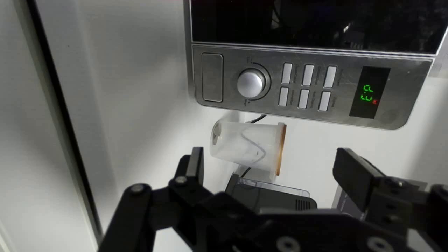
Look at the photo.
**Question:** From the image, estimate how long the lit display located at (369, 93) really is. Measure in mm.
**Answer:** 51 mm

**Question:** Let's figure out how wide the round knob located at (251, 83) is. Measure in mm.
**Answer:** 31 mm

**Question:** What gripper opening do I need for the lit display located at (369, 93) in mm?
**Answer:** 24 mm

**Question:** The lit display located at (369, 93) is how far from the camera in mm?
**Answer:** 251 mm

